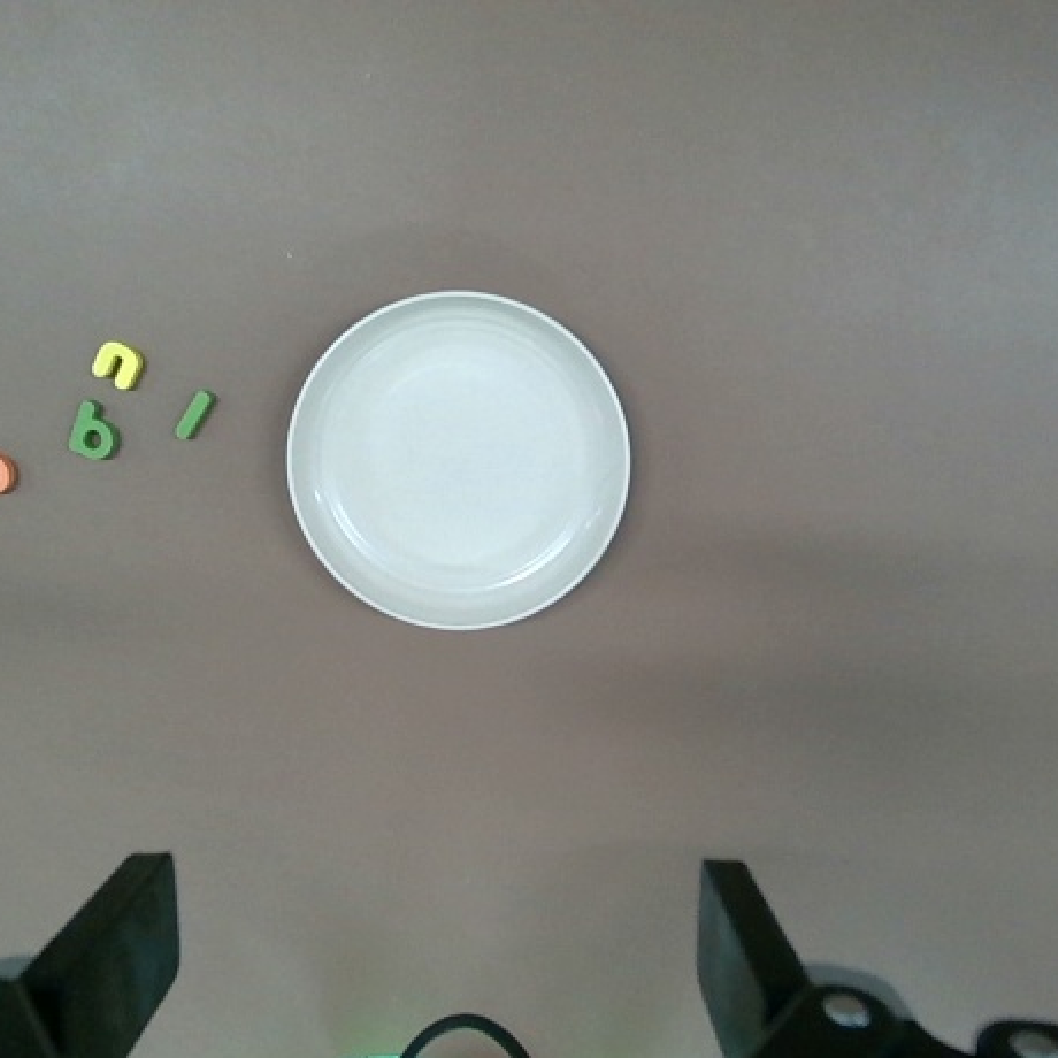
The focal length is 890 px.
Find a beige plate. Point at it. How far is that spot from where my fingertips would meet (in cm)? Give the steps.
Where the fingertips would meet: at (446, 879), depth ≈ 16.4 cm
Beige plate: at (458, 461), depth ≈ 53.7 cm
Ahead = object depth − fingertip depth = 53.7 − 16.4 = 37.3 cm
Right of the fingertips ≈ -1.7 cm
Down from the fingertips ≈ -11.7 cm
Distance = √(ahead² + right² + down²) = √(37.3² + (-1.7)² + (-11.7)²) = 39.1 cm
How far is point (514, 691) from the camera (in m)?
0.58
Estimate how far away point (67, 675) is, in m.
0.57
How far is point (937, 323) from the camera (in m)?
0.52
